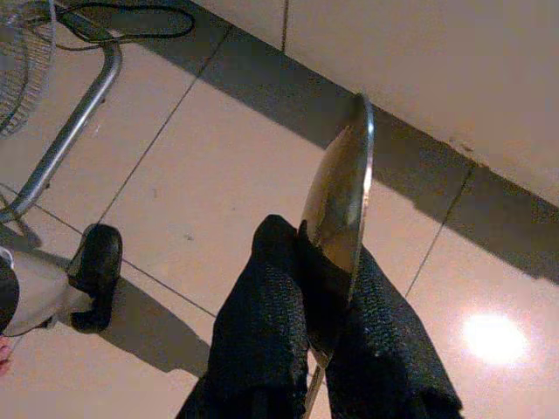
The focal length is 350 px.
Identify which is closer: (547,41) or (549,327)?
(547,41)

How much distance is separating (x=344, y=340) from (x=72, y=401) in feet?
2.430

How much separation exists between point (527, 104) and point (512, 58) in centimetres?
7.6

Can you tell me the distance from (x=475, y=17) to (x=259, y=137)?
0.400 meters

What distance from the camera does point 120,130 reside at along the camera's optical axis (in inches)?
26.42

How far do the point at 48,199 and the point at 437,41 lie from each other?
0.690 metres

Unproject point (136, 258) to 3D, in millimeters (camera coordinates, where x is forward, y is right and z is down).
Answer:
(638, -256, 99)

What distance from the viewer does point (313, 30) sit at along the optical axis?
21.29 inches

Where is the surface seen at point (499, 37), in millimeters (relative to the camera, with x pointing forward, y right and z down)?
(374, 238, -179)

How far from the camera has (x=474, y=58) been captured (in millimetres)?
414

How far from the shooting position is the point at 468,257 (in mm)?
639

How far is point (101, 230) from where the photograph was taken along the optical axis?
2.157 ft

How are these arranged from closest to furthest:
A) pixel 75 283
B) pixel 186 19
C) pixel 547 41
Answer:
pixel 547 41 < pixel 75 283 < pixel 186 19

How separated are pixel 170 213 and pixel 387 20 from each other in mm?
467

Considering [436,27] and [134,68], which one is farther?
[134,68]

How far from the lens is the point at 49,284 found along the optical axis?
446 millimetres

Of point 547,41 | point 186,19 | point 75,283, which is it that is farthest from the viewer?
point 186,19

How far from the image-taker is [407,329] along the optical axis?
2.36 inches

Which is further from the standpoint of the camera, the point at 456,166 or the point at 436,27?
the point at 456,166

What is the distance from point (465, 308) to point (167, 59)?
738 mm

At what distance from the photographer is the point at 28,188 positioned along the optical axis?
2.166 ft

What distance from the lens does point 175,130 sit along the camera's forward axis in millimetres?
676

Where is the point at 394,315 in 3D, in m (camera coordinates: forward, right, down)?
(0.061, 0.020, 0.019)
